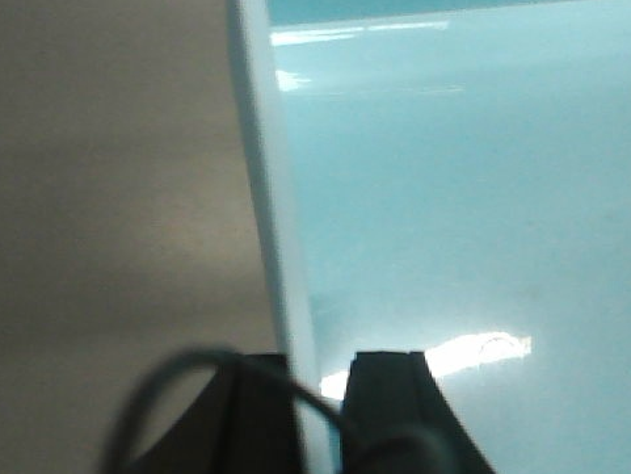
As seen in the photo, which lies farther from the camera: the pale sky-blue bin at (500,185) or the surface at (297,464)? The pale sky-blue bin at (500,185).
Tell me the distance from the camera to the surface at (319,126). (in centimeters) 19.8 cm.
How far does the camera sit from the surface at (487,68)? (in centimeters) 20.4 cm.
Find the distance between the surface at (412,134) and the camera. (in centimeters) 20.0 cm.
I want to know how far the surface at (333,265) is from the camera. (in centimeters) 19.1 cm.
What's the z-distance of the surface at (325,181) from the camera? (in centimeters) 19.5 cm.
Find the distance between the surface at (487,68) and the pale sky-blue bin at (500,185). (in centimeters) 3.8 cm.
